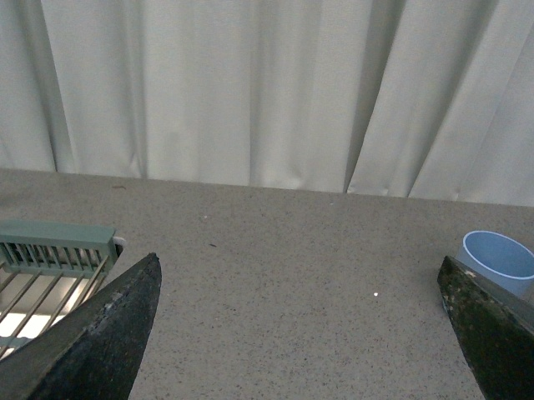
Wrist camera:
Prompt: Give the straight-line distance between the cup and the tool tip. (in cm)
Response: 42.9cm.

